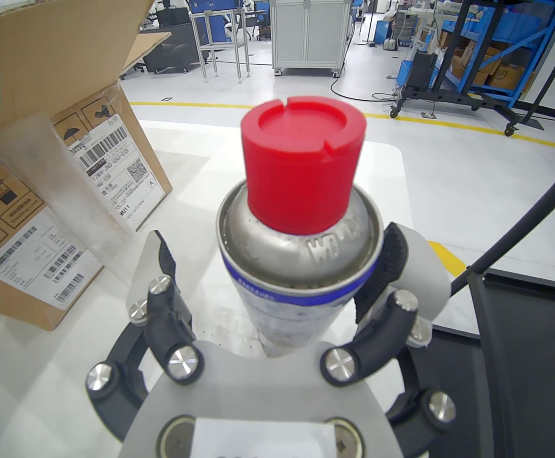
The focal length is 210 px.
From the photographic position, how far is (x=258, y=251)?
0.067m

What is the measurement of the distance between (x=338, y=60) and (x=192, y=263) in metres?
3.396

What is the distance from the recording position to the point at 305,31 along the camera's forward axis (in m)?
2.532

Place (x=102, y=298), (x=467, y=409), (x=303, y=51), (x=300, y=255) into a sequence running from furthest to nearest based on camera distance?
(x=303, y=51), (x=467, y=409), (x=102, y=298), (x=300, y=255)

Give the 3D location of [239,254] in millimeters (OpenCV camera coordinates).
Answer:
(-11, 12, 71)

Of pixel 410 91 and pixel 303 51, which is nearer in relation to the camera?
pixel 410 91

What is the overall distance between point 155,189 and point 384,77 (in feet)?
11.343

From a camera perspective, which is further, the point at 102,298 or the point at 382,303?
the point at 102,298

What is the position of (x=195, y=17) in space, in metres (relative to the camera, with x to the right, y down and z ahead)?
(-0.989, -2.676, 2.539)

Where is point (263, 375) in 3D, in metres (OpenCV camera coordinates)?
(-0.002, 0.042, 0.054)

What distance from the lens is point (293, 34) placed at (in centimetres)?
260.3

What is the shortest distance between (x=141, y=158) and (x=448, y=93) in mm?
2617

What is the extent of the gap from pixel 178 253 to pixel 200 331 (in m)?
0.101

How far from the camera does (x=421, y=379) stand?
0.201 feet

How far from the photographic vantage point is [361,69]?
2973 millimetres

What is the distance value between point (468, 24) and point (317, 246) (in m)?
2.814

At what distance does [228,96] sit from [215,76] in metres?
0.966

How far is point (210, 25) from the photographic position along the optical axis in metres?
2.855

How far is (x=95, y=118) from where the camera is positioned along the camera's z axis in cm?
20.6

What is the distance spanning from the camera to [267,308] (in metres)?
0.079

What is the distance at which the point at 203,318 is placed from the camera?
20.6 centimetres

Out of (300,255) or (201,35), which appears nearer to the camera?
(300,255)

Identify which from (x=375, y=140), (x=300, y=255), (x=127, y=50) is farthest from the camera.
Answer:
(x=375, y=140)
